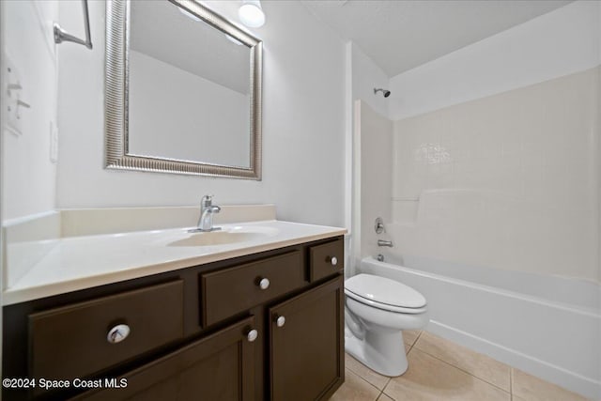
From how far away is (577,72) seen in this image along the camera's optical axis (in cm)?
149

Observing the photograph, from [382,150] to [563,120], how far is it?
3.99 feet

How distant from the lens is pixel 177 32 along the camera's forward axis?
0.96m

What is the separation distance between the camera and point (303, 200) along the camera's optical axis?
4.79 ft

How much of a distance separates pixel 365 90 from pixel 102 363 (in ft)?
7.51

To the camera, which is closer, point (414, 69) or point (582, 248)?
point (582, 248)

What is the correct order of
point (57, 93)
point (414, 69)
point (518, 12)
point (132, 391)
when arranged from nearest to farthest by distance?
point (132, 391), point (57, 93), point (518, 12), point (414, 69)

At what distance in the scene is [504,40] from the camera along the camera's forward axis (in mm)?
1764

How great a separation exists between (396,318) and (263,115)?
49.8 inches

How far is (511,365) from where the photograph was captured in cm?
124

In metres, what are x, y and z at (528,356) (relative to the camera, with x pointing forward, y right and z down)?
(1.20, 1.25, 0.85)

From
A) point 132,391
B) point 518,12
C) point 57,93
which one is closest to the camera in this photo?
point 132,391

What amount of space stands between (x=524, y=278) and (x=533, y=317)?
603mm

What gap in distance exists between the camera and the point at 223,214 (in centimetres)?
104

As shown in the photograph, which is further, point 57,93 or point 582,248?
point 582,248

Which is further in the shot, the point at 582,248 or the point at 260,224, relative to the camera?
the point at 582,248

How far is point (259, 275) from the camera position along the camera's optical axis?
632 mm

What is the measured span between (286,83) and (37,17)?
1.04 m

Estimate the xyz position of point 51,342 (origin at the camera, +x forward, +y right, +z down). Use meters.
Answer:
(0.34, -0.38, 0.22)

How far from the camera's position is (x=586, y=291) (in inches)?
55.1

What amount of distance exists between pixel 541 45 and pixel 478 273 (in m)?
1.79

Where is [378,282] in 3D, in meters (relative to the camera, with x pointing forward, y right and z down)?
(1.35, 0.48, 0.50)

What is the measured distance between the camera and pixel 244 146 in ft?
3.83
